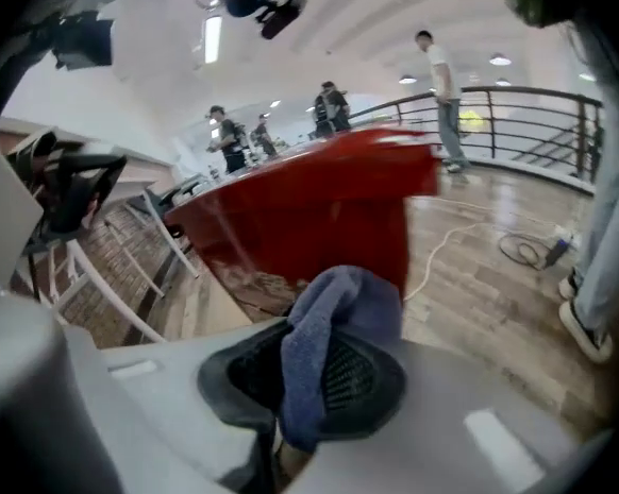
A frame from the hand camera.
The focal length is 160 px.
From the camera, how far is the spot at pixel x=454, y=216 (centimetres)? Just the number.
82.5
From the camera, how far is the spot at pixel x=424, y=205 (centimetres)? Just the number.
103.0
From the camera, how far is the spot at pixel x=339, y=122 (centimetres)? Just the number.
181.6
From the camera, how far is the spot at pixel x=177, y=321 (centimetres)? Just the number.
74.7
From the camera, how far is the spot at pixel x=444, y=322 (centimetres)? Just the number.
41.9
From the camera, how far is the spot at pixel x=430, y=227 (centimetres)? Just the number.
81.7
